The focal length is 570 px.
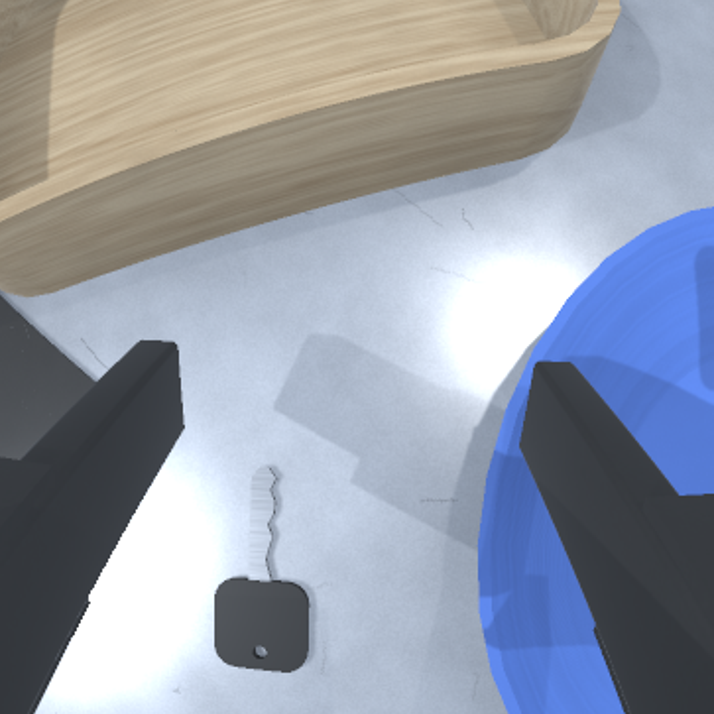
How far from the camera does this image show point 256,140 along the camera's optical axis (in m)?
0.128

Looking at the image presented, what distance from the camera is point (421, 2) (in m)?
0.181

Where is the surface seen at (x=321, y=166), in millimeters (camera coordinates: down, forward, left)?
(-51, 147, 10)

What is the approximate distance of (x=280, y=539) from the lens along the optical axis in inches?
5.92

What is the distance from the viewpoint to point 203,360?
162 millimetres

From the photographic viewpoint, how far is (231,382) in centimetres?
16.0

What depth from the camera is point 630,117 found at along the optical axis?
168 mm

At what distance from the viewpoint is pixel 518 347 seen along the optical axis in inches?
6.13

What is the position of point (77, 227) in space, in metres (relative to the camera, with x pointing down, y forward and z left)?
(-0.035, 0.140, 0.077)

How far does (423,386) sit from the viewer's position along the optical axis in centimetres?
15.6

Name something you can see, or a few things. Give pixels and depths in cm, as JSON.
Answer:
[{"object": "tray", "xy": [240, 26], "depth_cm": 18.5}, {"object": "key", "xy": [262, 600], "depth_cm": 14.4}]
